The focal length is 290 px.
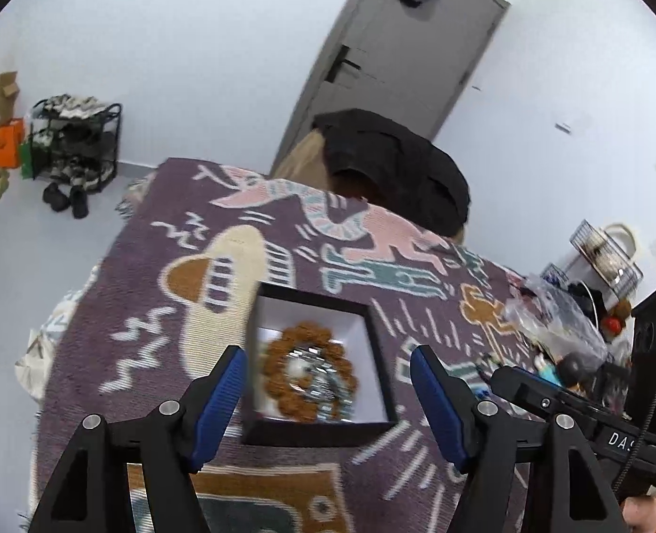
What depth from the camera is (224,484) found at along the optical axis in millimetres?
146

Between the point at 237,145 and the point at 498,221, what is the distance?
145.5 centimetres

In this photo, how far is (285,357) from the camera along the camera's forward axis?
0.228 meters

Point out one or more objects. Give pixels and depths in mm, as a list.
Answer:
- patterned cloth (150, 285): 238 mm

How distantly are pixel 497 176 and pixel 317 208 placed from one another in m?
1.142

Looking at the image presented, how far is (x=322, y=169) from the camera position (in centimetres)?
63.1

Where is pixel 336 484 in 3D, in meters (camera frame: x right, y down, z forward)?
(0.007, 0.167, 0.177)

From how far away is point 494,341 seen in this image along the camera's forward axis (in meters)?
0.422

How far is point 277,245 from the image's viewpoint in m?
0.371

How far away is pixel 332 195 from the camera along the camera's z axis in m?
0.496

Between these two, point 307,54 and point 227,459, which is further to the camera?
point 307,54

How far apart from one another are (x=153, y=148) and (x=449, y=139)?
1.800 metres

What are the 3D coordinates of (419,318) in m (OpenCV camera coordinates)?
(0.126, 0.070, 0.381)

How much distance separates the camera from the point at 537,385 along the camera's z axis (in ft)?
0.399

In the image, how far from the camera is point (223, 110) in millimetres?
1384

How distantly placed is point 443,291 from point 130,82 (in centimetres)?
181.6

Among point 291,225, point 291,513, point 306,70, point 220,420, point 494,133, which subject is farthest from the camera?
point 306,70
